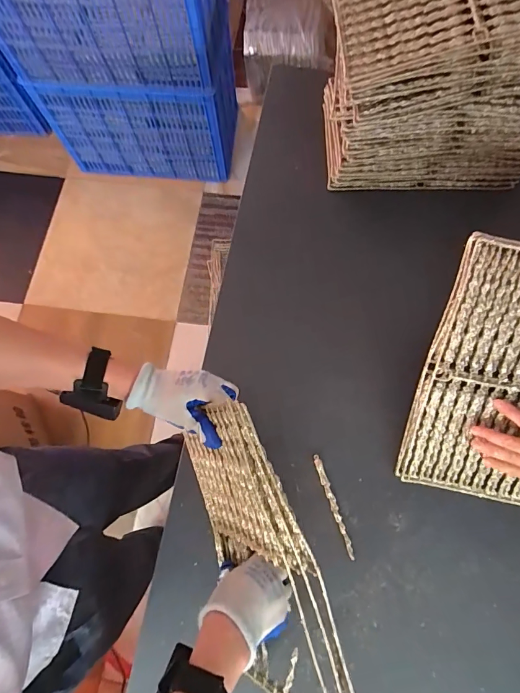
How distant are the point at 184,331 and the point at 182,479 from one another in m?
0.892

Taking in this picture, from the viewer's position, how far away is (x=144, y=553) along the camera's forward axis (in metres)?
1.122

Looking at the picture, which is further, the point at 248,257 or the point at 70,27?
the point at 70,27

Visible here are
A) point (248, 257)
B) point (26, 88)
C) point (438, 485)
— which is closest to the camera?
point (438, 485)

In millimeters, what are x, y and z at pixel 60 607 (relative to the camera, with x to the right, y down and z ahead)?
(-250, 332, 480)

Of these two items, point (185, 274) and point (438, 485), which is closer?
point (438, 485)

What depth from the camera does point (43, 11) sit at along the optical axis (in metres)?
1.086

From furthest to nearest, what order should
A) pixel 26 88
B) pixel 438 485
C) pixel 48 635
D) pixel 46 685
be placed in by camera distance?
1. pixel 26 88
2. pixel 438 485
3. pixel 48 635
4. pixel 46 685

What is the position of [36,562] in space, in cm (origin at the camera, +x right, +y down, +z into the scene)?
(-26.1, 25.6, 45.0)

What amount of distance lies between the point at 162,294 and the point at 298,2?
1.428m

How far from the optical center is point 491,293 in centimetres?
46.8

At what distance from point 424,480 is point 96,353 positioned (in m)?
0.502

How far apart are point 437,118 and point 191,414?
58.1 centimetres

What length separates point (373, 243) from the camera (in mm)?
1083

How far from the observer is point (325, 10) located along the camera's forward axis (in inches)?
66.25

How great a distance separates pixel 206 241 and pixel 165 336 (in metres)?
0.421

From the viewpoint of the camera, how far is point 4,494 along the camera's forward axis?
35.1cm

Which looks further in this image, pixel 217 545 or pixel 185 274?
pixel 185 274

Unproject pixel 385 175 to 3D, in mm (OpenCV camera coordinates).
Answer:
(237, -317, 702)

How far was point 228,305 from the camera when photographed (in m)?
0.757

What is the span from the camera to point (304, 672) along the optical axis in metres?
0.510

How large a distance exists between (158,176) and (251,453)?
1.545 meters

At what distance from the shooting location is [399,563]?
54.2 cm
